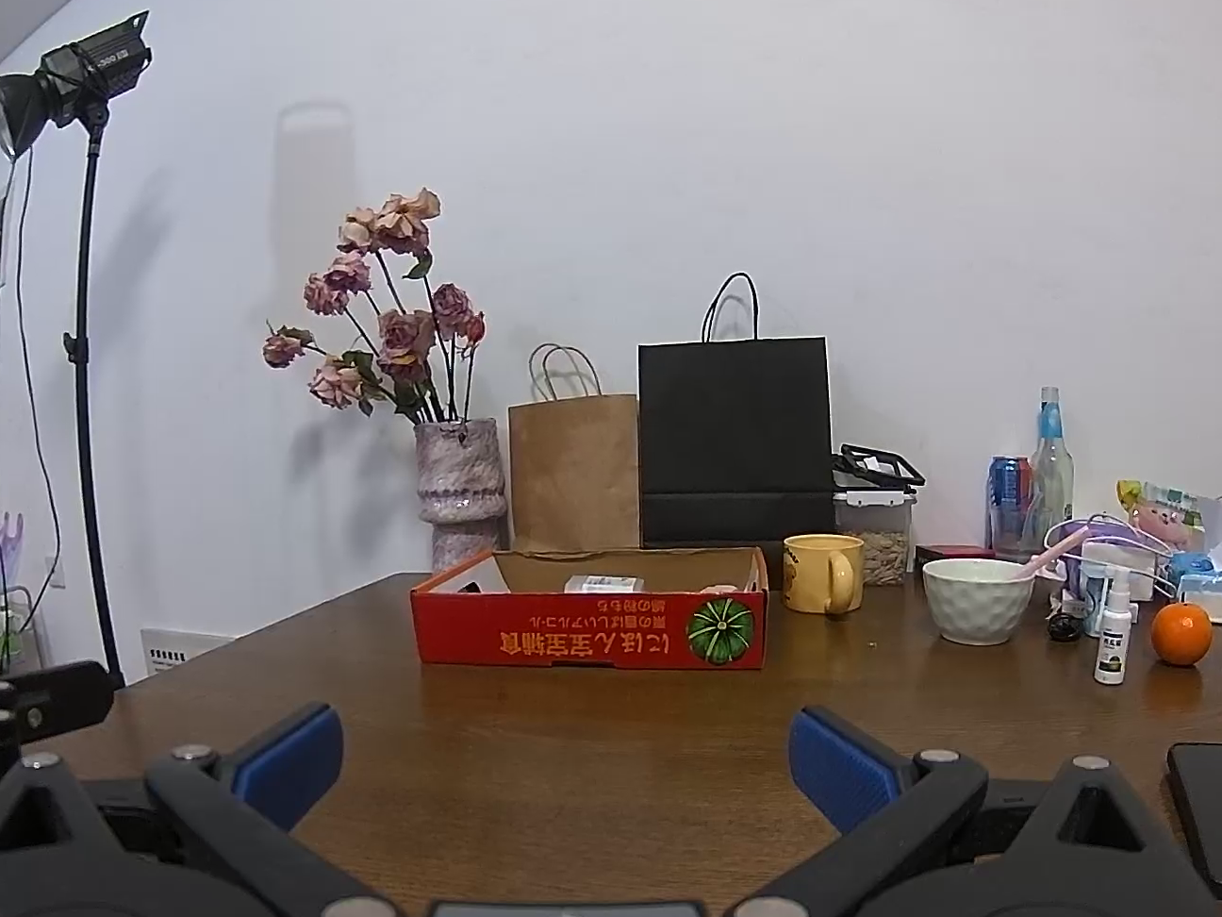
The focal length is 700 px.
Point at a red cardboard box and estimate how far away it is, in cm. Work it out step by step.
Position in the image: (511, 616)
Opposite edges: (412, 608), (766, 608)
Span in pixels = 766 - 412 = 354 px
True span ≈ 32.3 cm
Distance from the camera = focal length · true span / span in pixels = 700 · 32.3 / 354 = 63.9 cm
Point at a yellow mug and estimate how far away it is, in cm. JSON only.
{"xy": [820, 565], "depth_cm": 74.7}
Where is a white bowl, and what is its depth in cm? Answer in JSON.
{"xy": [978, 604], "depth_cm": 57.4}
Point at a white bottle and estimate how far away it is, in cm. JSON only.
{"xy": [1119, 599], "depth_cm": 44.4}
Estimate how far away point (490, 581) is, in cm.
83.2
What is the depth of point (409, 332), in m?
0.889
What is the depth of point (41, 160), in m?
1.365
